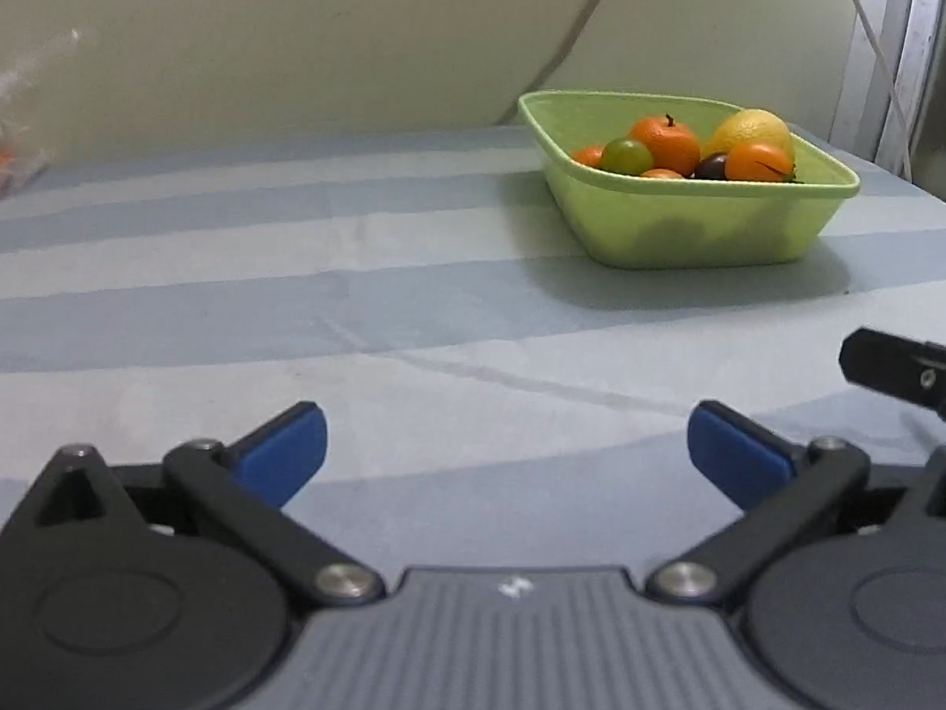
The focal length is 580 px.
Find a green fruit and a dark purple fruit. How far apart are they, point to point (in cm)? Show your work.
Green fruit: pixel (624, 154), depth ~ 27.9 cm
Dark purple fruit: pixel (714, 165), depth ~ 28.6 cm
Gap across the image ~ 5.0 cm
Depth gap = 28.6 - 27.9 = 0.7 cm
Total distance = sqrt(gap across the image**2 + depth gap**2) = sqrt(5.0**2 + 0.7**2) = 5.0 cm
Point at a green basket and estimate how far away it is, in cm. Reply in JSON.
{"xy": [627, 221], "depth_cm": 25.6}
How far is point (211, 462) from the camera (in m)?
0.09
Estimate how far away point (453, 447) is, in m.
0.18
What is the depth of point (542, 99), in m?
0.37
